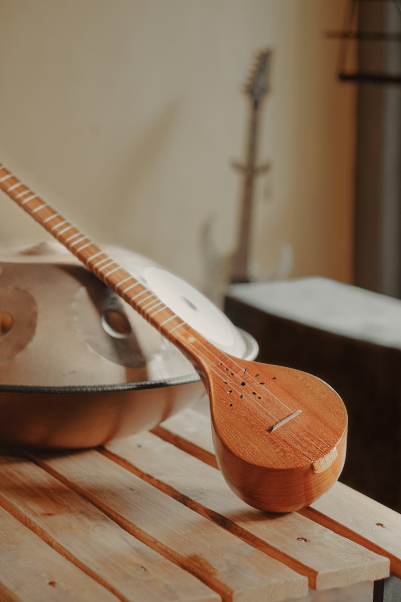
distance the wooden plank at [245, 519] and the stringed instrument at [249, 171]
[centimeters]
159.4 cm.
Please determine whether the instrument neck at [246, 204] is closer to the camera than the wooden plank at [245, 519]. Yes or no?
No.
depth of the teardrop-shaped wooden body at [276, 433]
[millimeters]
1144 mm.
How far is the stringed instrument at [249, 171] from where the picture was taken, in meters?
2.642 m.
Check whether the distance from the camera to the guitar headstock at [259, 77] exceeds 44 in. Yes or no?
Yes.
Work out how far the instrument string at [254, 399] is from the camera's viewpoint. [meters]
1.174 m.
